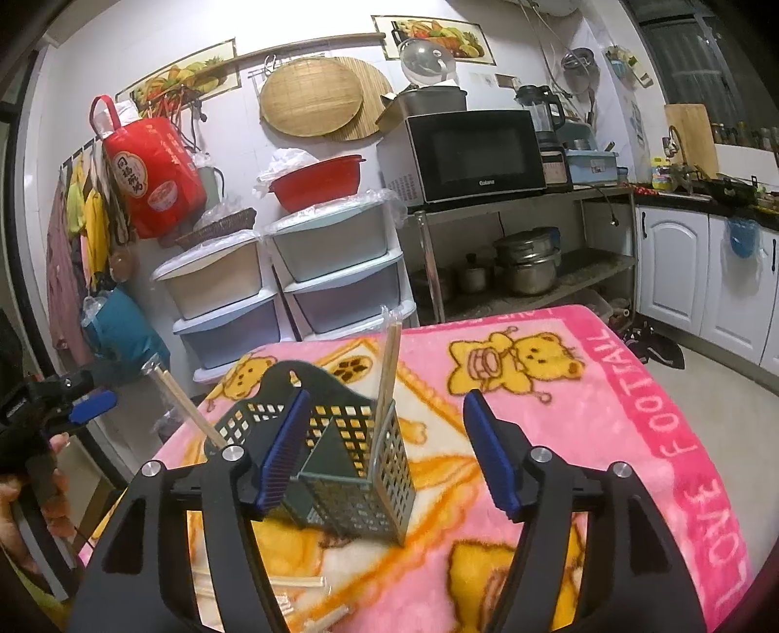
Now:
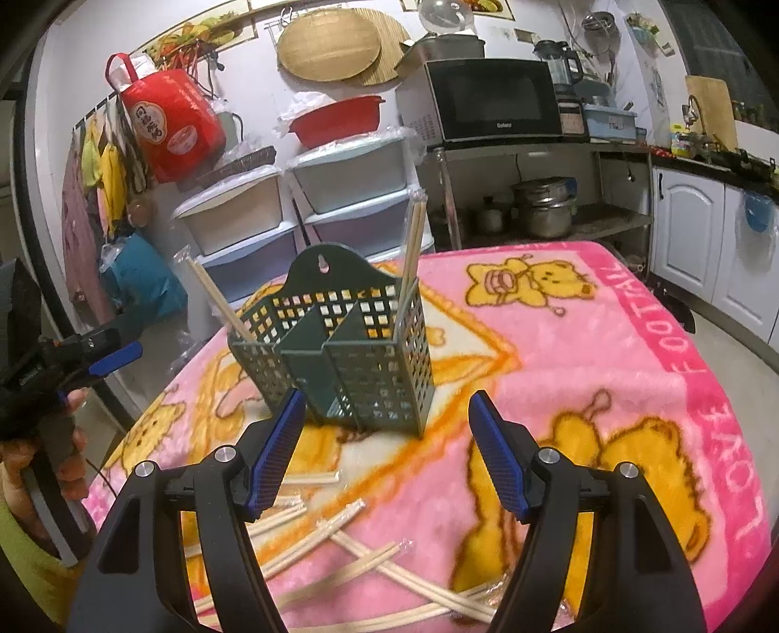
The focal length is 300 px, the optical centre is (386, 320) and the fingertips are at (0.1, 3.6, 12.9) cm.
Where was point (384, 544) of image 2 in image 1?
out of view
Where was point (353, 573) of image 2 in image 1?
out of view
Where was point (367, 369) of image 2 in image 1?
[344, 496]
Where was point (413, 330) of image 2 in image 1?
[389, 460]
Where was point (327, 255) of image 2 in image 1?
[299, 372]
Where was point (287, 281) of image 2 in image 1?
[261, 389]
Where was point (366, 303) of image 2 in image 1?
[342, 420]
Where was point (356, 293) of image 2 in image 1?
[331, 409]
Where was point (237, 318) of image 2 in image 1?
[211, 427]
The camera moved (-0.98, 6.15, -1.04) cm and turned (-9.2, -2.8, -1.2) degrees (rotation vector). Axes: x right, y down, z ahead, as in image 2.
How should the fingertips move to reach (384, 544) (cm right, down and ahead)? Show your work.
Match in image 1: out of view, so can't triangulate
Depth ≈ 17.1 cm
Right of the camera ≈ -0.1 cm
Down from the camera ≈ 16.1 cm
Offset = (right, down, depth) − fingertips = (-0.1, 16.1, 17.1) − (0.1, 3.6, 12.9) = (-0.2, 12.5, 4.2) cm
Between the fingers? no
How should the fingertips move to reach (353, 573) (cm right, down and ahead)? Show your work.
Match in image 1: out of view, so can't triangulate
Depth ≈ 14.7 cm
Right of the camera ≈ -2.2 cm
Down from the camera ≈ 17.1 cm
Offset = (right, down, depth) − fingertips = (-2.2, 17.1, 14.7) − (0.1, 3.6, 12.9) = (-2.3, 13.5, 1.8) cm
Between the fingers? no
